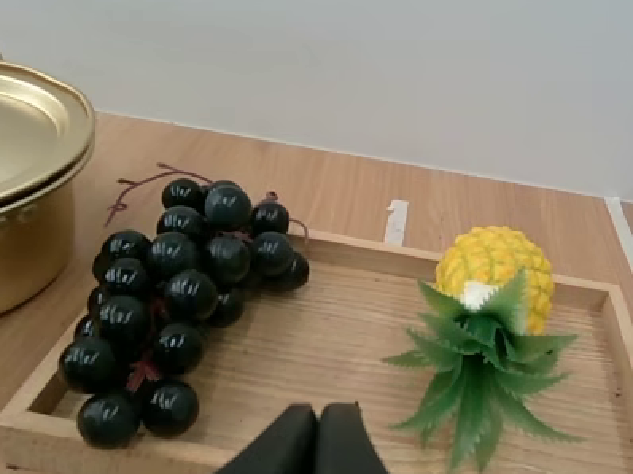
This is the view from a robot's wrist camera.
Operator: Does the camera see pixel [552, 395] at a greater distance than pixel [446, 64]? Return a boolean.
Robot: False
Operator: From the camera's point of view, is pixel [360, 466] more than 20 cm away? Return a boolean.
Robot: False
Operator: What's the depth of pixel [592, 34] in this frame? (Unit: centimeters) Round it.
Robot: 40 cm.
Operator: Find the distance between pixel [630, 121] and the camera. (Unit: centimeters) Round it.
Robot: 43 cm.
Operator: distance camera pixel [330, 207]
(Unit: centimeters) Round it.
Robot: 42 cm.
Operator: So how far away from us is pixel [247, 303] in this picture? (Unit: centimeters) Round it.
Robot: 32 cm.
Operator: What's the spatial distance between pixel [330, 207] and pixel [360, 466]? (Unit: centimeters) Round it.
Robot: 33 cm.
